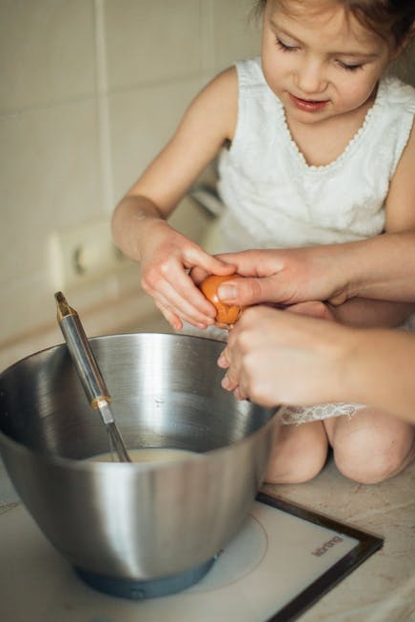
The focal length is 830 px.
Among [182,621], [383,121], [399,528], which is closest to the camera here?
[182,621]

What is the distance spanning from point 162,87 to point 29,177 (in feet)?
0.89

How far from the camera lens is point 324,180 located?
1039 mm

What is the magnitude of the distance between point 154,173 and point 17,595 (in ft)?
1.81

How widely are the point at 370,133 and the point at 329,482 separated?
428 mm

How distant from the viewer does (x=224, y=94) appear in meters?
1.05

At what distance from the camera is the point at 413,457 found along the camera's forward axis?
913mm

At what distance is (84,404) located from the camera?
2.61 ft

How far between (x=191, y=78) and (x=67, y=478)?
0.84 meters

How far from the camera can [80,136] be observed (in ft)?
3.68

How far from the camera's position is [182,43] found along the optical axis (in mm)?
1221

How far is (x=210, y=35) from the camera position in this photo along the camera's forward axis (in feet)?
4.15

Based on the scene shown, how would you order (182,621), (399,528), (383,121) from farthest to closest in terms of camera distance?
(383,121)
(399,528)
(182,621)

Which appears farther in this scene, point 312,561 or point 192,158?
point 192,158

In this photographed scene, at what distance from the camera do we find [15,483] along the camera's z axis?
628 millimetres

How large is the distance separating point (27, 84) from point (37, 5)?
94 millimetres

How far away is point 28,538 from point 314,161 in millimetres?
576

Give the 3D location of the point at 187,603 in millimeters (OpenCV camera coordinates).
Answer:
(-16, 239, 683)

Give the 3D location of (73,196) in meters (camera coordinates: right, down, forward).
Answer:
(-0.18, -0.16, 1.14)

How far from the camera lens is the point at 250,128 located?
106 cm

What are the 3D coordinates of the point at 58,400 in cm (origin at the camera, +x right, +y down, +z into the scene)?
(-14, 8, 77)

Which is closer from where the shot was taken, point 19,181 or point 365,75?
point 365,75

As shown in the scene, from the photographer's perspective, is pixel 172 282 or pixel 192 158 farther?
pixel 192 158
